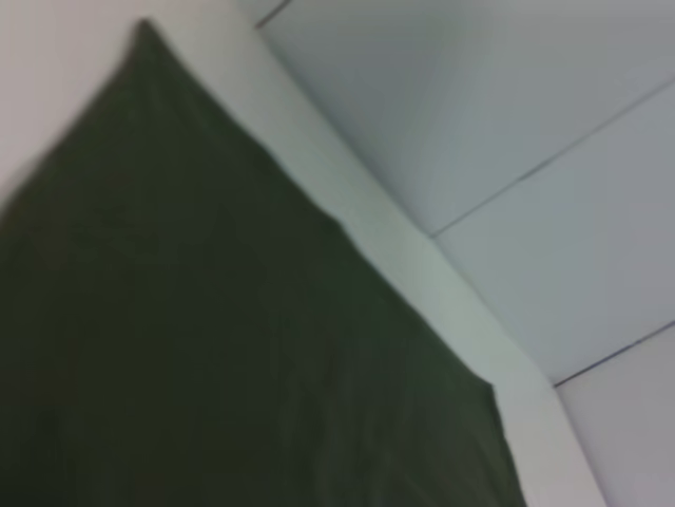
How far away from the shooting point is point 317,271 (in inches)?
19.58

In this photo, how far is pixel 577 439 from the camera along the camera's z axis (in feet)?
3.272

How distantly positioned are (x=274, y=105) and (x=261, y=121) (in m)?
0.076

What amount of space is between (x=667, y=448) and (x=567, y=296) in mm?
249

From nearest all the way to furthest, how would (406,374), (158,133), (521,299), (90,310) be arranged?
(90,310), (158,133), (406,374), (521,299)

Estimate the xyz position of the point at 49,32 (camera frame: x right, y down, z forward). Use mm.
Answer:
(-162, -130, 375)

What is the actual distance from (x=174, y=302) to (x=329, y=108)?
1.786ft

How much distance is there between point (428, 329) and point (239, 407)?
368 millimetres

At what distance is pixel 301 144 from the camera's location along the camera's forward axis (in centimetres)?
66.7

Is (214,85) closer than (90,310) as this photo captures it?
No

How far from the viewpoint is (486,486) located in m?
0.540

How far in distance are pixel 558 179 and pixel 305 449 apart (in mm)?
664

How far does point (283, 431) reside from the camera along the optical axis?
33.8 centimetres

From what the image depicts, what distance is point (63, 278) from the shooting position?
267 mm

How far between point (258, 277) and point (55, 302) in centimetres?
16.8

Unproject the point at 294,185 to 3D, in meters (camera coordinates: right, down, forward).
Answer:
(-0.031, -0.063, 0.557)

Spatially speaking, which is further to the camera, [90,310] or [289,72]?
[289,72]

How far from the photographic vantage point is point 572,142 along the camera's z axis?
0.855 metres

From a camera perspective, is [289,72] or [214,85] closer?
[214,85]

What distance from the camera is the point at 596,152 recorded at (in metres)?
0.864

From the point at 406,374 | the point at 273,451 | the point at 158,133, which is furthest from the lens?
the point at 406,374

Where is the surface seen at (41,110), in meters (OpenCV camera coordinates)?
(-0.145, -0.074, 0.327)

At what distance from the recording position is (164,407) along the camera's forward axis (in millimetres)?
274
